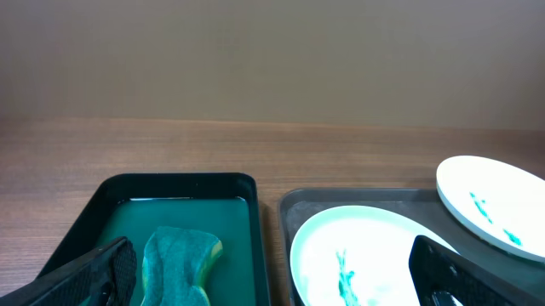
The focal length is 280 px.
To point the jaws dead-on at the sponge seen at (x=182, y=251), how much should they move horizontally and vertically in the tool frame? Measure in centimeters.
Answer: left: 8.6 cm and down: 12.7 cm
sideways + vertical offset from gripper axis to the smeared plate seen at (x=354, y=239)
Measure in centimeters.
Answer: right: 9.7 cm and down: 16.3 cm
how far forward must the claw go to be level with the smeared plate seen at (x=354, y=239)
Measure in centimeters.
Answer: 17.8 cm
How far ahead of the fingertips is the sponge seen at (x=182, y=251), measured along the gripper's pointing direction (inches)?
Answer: 4.9 in
